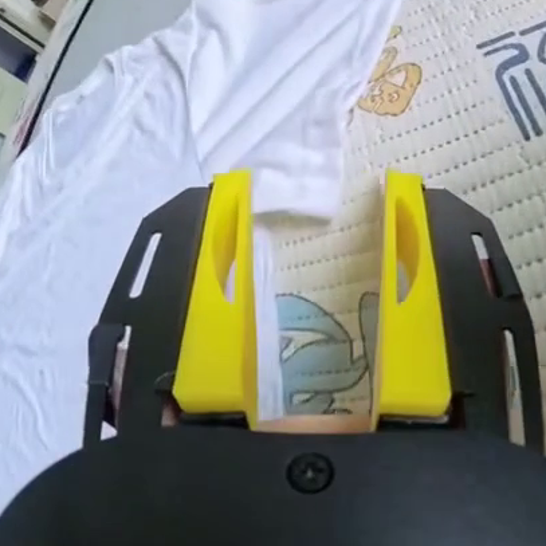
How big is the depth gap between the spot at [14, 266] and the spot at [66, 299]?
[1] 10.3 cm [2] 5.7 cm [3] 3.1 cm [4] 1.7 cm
[1]

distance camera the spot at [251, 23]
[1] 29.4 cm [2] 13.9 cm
[1]

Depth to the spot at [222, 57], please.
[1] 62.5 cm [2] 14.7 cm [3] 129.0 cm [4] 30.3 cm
[4]

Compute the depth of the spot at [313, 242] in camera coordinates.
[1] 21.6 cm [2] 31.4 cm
[1]

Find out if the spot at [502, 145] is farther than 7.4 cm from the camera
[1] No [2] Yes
[2]

